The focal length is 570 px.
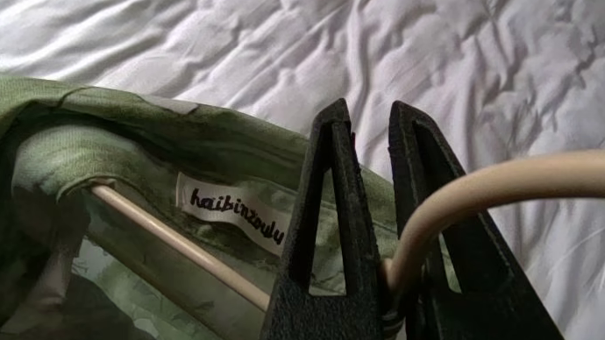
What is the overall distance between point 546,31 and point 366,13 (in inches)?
8.80

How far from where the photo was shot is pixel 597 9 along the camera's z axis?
680 millimetres

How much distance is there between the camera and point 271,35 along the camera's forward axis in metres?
0.617

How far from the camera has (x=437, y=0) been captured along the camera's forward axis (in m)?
0.657

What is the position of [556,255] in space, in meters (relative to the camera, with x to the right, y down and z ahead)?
(0.257, 0.086, 0.565)

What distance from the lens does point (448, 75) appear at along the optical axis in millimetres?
622

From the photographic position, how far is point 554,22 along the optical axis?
2.185ft

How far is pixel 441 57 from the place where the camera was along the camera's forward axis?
630 millimetres

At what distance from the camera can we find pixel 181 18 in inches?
24.06

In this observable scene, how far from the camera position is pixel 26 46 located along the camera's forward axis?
1.879 feet

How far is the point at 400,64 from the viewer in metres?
0.621

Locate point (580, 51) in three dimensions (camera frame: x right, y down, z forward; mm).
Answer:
(335, -143, 656)

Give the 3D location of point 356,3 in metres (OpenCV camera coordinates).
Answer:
(0.062, -0.195, 0.645)
